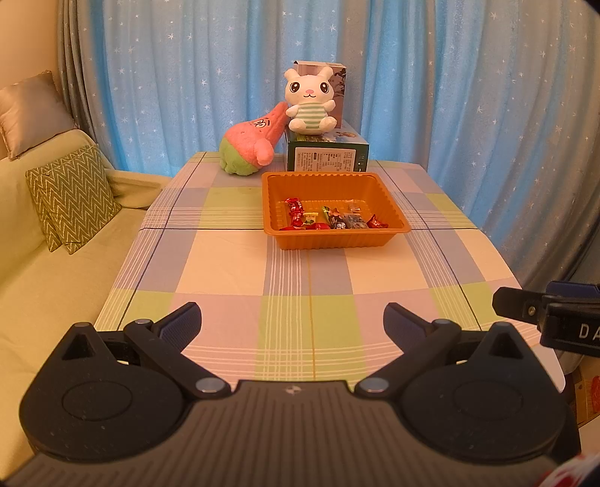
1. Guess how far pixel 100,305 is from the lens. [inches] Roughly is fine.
~29in.
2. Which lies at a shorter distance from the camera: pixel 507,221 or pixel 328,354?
Pixel 328,354.
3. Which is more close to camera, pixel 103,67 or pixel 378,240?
Pixel 378,240.
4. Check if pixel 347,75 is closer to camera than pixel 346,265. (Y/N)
N.
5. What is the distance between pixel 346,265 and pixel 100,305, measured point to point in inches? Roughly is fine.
~31in.
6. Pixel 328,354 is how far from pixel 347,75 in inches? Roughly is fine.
~31in.
